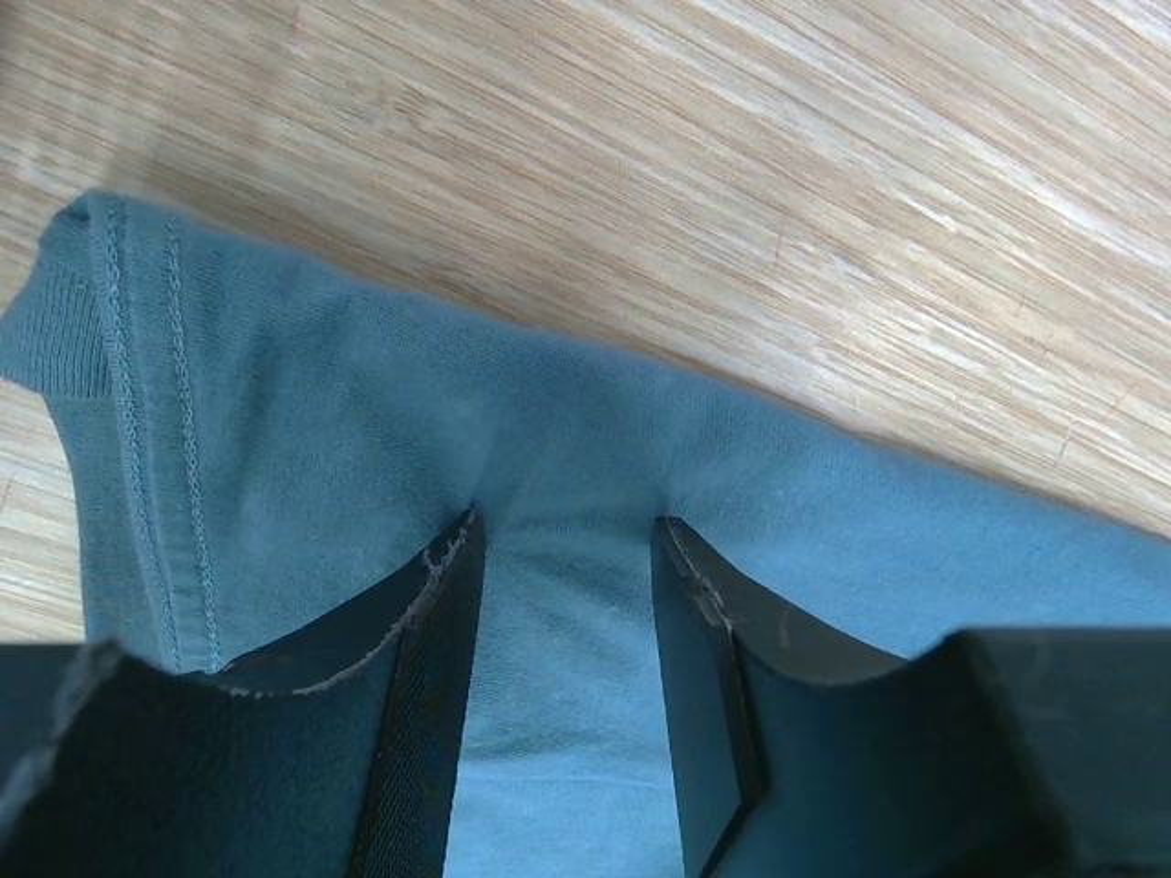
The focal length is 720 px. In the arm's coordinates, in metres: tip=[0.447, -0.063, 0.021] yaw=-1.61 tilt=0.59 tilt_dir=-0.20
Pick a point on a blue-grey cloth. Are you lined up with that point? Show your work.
Blue-grey cloth: pixel (279, 421)
Where the gripper would land: (569, 524)
Error right in the image ≈ -0.056 m
Error up in the image ≈ 0.026 m
Image right, in the arm's axes = (cos(yaw), sin(yaw)) = (cos(-1.61), sin(-1.61)) = (-0.039, -0.999)
Image up, in the arm's axes = (-sin(yaw), cos(yaw)) = (0.999, -0.039)
Move = error right · image right + error up · image up = -0.056 · (-0.039, -0.999) + 0.026 · (0.999, -0.039) = (0.028, 0.055) m
New position = tip + move = (0.447, -0.063) + (0.028, 0.055) = (0.475, -0.008) m
Length of the move = √(0.028² + 0.055²) = 0.062 m
Lined up (within 0.02 m)? 0.062 ≥ 0.02, so no
